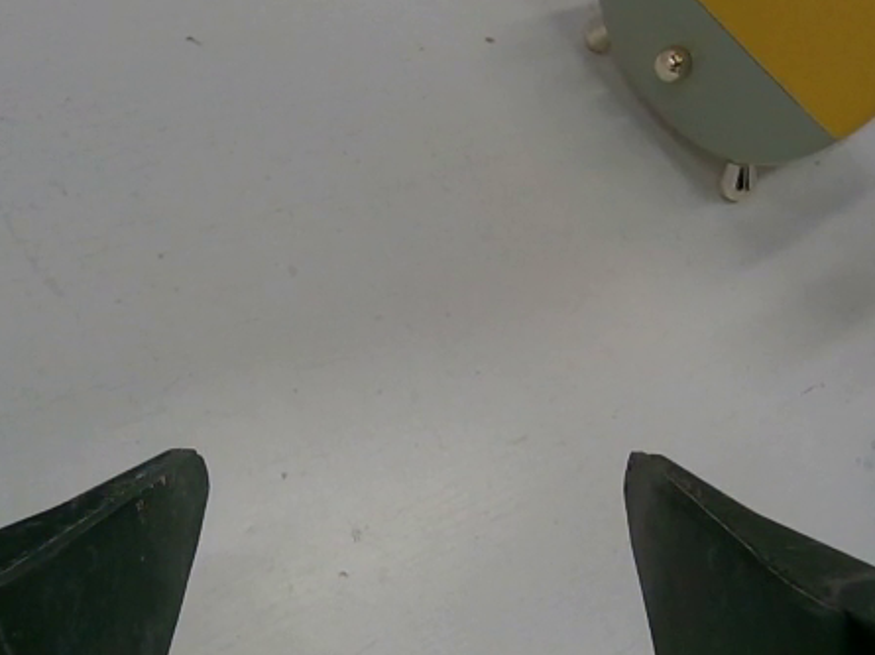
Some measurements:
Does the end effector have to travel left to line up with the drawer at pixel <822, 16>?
nope

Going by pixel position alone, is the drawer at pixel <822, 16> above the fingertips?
Yep.

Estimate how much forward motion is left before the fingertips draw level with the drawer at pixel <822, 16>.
About 333 millimetres, forward only.

